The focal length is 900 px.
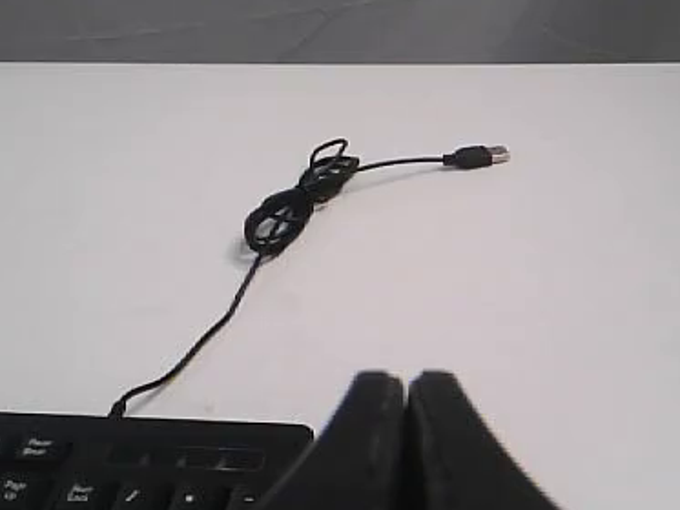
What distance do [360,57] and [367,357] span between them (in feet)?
2.610

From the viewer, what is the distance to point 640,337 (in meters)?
0.393

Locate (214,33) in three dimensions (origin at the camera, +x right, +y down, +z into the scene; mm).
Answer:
(-156, -276, 1126)

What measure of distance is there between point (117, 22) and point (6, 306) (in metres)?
0.770

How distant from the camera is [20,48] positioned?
3.832ft

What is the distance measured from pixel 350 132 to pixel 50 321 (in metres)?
0.232

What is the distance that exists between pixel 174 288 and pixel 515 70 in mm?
327

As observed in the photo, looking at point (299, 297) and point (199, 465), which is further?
point (299, 297)

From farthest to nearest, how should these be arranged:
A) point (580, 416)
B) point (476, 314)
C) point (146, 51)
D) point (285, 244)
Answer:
point (146, 51)
point (285, 244)
point (476, 314)
point (580, 416)

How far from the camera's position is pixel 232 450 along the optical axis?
315 millimetres

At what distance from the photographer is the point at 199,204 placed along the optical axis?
50.9 cm

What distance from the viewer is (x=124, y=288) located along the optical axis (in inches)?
17.52

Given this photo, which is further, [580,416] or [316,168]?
[316,168]

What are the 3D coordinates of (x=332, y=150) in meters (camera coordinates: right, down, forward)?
(-0.004, -0.065, 0.554)

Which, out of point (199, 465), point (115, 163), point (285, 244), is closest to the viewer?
point (199, 465)

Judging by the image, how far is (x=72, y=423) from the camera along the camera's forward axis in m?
0.332

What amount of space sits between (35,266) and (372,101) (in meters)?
0.255

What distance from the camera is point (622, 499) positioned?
0.320 meters

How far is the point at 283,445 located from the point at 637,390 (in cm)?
15.0

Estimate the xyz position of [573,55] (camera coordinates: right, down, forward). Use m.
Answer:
(0.295, -0.253, 1.118)

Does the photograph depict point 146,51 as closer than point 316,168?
No

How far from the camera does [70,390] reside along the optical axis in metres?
0.386

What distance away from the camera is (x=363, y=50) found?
112.4cm
